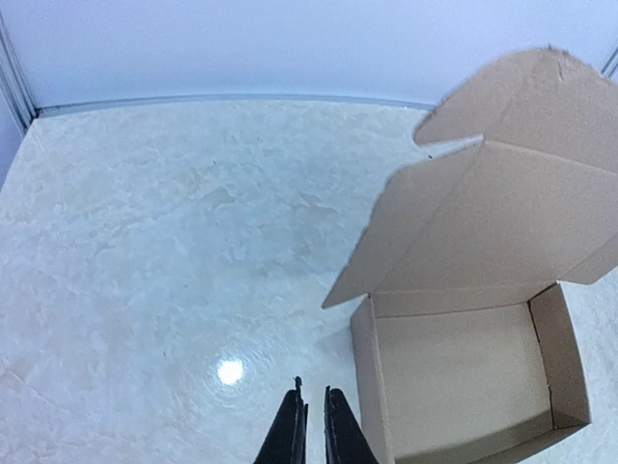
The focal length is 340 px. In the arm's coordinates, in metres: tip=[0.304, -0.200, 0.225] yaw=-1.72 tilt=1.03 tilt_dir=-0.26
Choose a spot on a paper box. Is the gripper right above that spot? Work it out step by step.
Paper box: pixel (470, 376)
Spot straight below the gripper: (268, 417)
Gap right in the picture ≈ 0.221 m
Gap up in the picture ≈ 0.031 m
Picture right, in the arm's axes = (cos(yaw), sin(yaw)) = (cos(-1.72), sin(-1.72)) = (-0.149, -0.989)
Picture up, in the arm's axes = (-sin(yaw), cos(yaw)) = (0.989, -0.149)
Move = gap right · picture right + gap up · picture up = 0.221 · (-0.149, -0.989) + 0.031 · (0.989, -0.149) = (-0.002, -0.223) m
Goal = tip + move = (0.304, -0.200) + (-0.002, -0.223) = (0.302, -0.423) m
Distance to move = √((-0.002)² + (-0.223)²) = 0.223 m
Lined up (within 0.02 m)? 0.223 ≥ 0.02, so no
